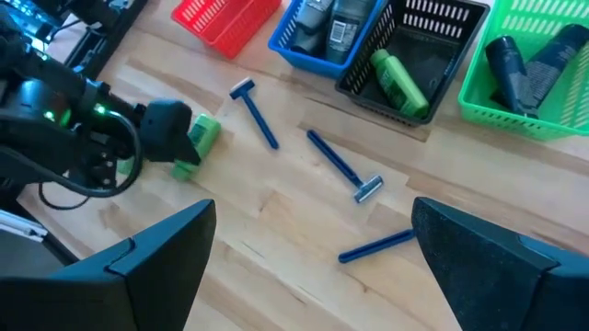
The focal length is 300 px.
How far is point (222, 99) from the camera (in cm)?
45.3
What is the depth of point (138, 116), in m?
0.336
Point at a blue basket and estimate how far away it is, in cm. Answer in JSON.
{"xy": [306, 62], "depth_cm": 38.1}
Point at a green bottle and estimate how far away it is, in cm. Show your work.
Location: (406, 97)
Edges: (385, 93), (410, 77)
Apparent size = sqrt((410 - 385)**2 + (93 - 77)**2) = 30 px
Real size ~ 3.3 cm
Depth = focal length * real size / apparent size = 300 * 3.3 / 30 = 33.0 cm
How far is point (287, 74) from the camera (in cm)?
43.2
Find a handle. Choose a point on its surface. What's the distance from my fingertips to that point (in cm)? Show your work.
Where the fingertips would meet: pixel (322, 216), depth ~ 10.9 cm
Handle: pixel (314, 136), depth ~ 38.6 cm
Ahead = object depth - fingertip depth = 38.6 - 10.9 = 27.7 cm
Right of the fingertips ~ 1.7 cm
Down from the fingertips ~ -5.5 cm
Total distance = sqrt(ahead**2 + right**2 + down**2) = sqrt(27.7**2 + 1.7**2 + (-5.5)**2) = 28.3 cm
